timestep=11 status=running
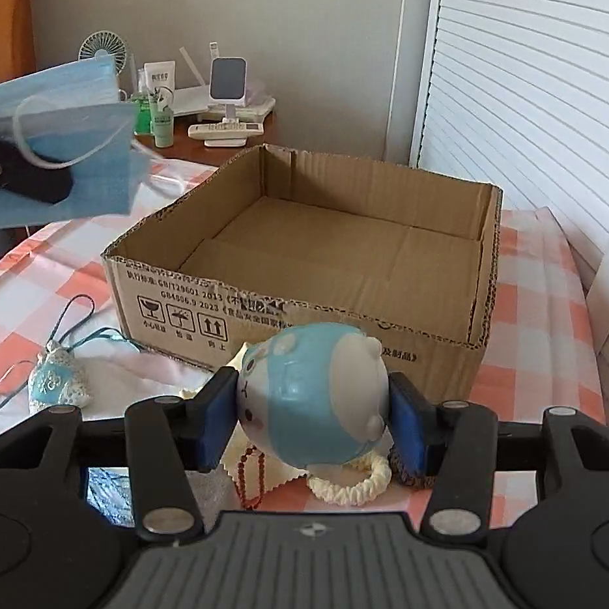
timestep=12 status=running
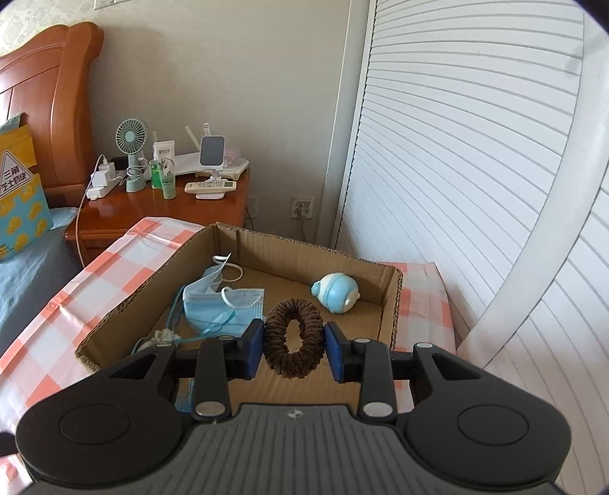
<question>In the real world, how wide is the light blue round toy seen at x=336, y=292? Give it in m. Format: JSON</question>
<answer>{"answer_m": 0.048}</answer>
